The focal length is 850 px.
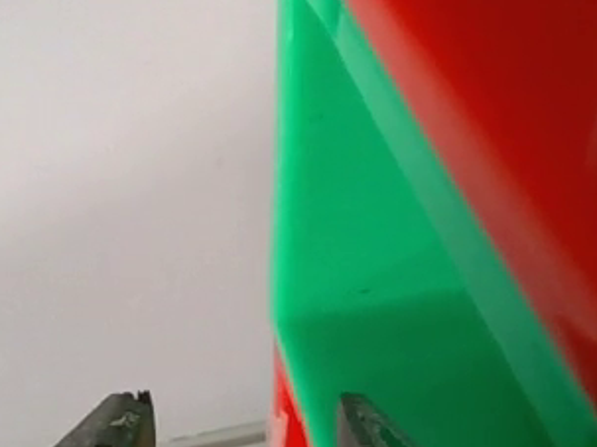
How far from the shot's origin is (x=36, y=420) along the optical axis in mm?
621

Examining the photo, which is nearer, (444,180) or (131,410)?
(444,180)

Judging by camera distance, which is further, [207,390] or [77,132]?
[207,390]

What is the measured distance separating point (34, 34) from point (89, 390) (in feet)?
0.95

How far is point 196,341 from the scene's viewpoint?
0.60 metres

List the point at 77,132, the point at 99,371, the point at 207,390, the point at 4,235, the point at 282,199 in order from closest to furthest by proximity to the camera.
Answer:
the point at 282,199 → the point at 77,132 → the point at 4,235 → the point at 99,371 → the point at 207,390

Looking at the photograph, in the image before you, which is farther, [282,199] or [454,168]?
[282,199]

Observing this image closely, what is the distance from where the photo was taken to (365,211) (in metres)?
0.21

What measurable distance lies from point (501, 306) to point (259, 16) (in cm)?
37.4

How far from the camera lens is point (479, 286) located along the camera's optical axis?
10.1 centimetres

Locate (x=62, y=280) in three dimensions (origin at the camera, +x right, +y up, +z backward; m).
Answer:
(-0.150, -0.036, -0.534)

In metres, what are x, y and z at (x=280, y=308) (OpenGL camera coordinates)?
(-0.005, -0.023, -0.227)

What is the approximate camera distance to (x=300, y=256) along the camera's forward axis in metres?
0.21

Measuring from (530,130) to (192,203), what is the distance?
43.4cm

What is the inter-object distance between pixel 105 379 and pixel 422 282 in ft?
1.41

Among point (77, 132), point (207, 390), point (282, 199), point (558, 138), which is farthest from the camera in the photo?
point (207, 390)

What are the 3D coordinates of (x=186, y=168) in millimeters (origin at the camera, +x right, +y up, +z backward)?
(-66, 32, -501)

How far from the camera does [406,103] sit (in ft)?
0.38

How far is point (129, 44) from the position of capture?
1.443 ft

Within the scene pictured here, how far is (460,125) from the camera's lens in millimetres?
99

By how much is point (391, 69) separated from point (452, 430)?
117mm

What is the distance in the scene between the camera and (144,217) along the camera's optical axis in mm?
517

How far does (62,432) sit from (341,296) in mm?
478
